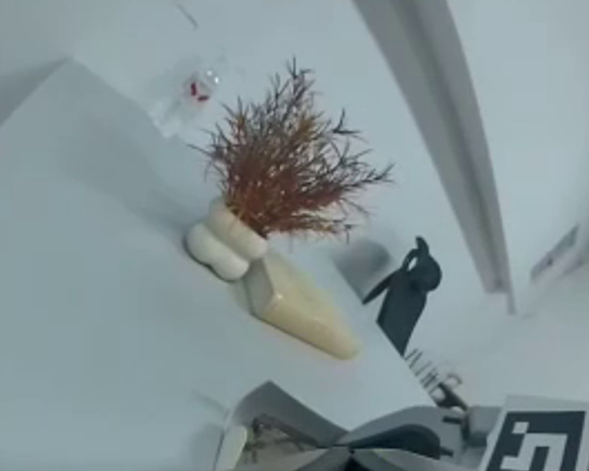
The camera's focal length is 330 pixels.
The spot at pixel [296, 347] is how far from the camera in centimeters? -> 46.2 centimeters
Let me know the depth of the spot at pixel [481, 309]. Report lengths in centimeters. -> 241.7 centimeters
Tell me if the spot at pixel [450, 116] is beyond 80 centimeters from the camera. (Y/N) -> Y
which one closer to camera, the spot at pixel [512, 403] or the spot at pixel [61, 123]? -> the spot at pixel [512, 403]
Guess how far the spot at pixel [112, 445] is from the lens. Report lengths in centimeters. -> 16.9 centimeters
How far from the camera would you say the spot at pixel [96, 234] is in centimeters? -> 32.2 centimeters
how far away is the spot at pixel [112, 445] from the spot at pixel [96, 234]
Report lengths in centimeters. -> 21.6 centimeters
